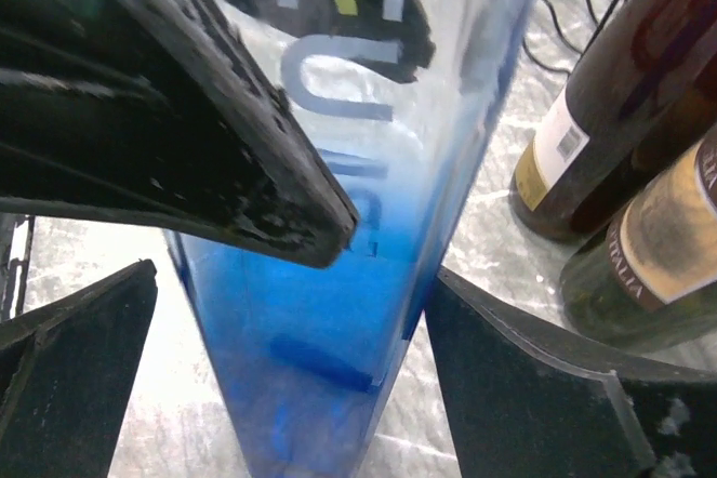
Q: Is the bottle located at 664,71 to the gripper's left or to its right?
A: Right
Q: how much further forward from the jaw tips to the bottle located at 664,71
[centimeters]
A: Around 10.2 centimetres
